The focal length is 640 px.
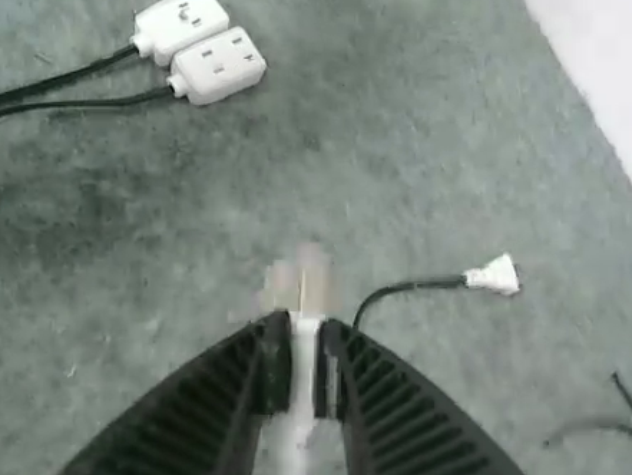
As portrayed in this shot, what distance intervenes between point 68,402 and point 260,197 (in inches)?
5.76

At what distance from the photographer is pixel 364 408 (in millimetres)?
105

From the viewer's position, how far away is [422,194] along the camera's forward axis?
0.427 metres

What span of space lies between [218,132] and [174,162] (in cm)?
3.4

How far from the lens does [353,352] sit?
125mm

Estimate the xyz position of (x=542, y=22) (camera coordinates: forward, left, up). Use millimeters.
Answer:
(537, -193, 183)

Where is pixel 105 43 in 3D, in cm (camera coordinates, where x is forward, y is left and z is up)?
(37.3, 11.9, 11.0)

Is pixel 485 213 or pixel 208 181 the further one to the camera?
pixel 485 213

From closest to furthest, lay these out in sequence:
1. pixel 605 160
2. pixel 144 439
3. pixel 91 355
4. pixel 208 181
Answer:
pixel 144 439, pixel 91 355, pixel 208 181, pixel 605 160

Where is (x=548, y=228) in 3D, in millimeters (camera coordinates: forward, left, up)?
(463, -169, 6)

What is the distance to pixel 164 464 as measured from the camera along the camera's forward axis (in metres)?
0.090

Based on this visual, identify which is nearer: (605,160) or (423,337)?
(423,337)

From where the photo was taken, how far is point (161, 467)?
0.090 meters

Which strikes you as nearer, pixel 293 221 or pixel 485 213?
pixel 293 221

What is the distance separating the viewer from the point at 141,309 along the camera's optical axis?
0.331 metres

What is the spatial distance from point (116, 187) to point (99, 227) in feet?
0.080

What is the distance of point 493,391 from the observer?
1.303 ft

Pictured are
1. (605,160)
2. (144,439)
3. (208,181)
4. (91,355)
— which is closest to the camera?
(144,439)

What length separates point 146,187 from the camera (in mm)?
353

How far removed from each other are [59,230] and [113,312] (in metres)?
0.049

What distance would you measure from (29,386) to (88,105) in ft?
0.487

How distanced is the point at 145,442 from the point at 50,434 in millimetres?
233

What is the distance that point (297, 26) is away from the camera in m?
0.432
